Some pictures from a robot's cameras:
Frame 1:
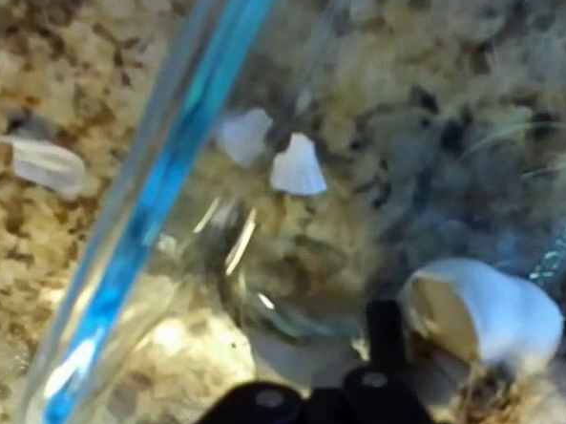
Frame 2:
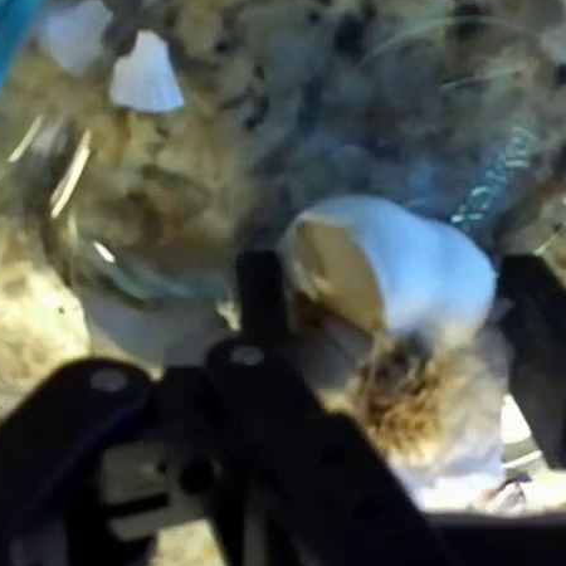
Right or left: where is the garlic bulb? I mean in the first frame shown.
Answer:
right
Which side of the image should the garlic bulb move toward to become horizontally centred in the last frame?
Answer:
left
